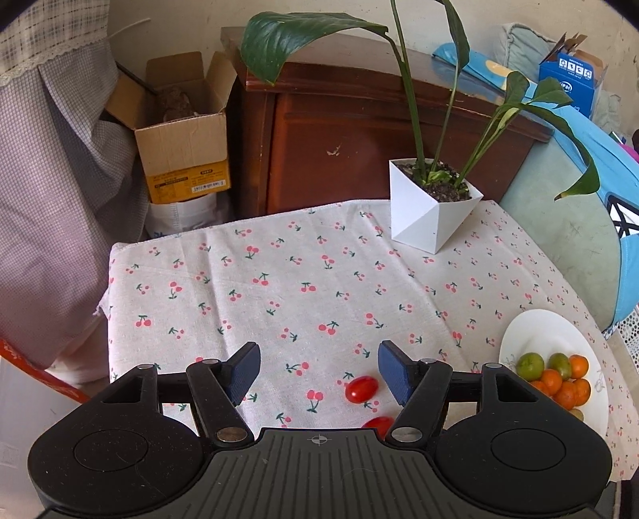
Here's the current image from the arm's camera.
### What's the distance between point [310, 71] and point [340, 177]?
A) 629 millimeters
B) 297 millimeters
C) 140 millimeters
C

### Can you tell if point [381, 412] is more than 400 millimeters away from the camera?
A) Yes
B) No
B

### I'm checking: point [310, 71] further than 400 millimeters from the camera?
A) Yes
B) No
B

